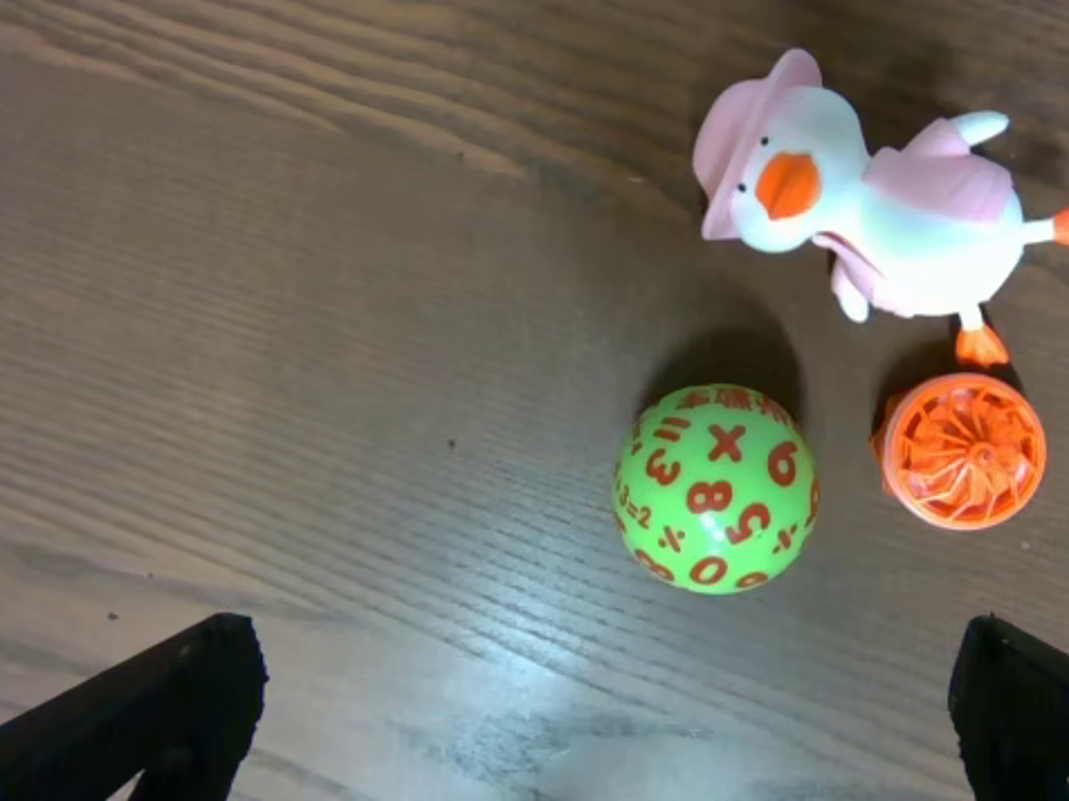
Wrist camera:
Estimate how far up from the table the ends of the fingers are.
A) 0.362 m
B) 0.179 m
B)
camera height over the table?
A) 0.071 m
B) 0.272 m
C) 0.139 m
B)
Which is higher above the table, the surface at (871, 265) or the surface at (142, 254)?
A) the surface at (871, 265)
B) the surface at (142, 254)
A)
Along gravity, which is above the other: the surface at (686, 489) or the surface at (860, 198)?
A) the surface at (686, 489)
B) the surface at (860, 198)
A)
